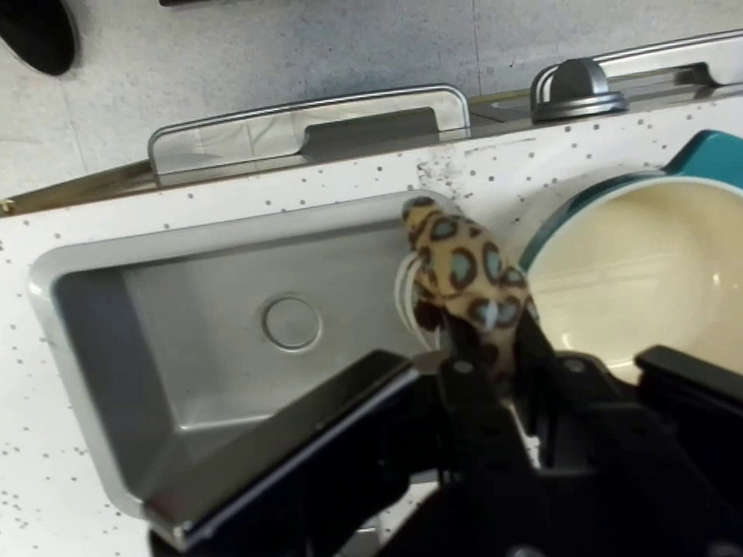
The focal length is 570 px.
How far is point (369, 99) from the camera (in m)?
0.421
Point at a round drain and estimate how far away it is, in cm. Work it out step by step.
Pixel: (292, 322)
Edge pixels: (265, 309), (316, 338)
Size in the image = sqrt((316 - 265)**2 + (338 - 309)**2) = 59 px
Real size ~ 4.2 cm
Distance = focal length * real size / size in the image = 570 * 4.2 / 59 = 40.6 cm
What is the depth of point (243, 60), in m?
0.809
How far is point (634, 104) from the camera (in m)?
0.332
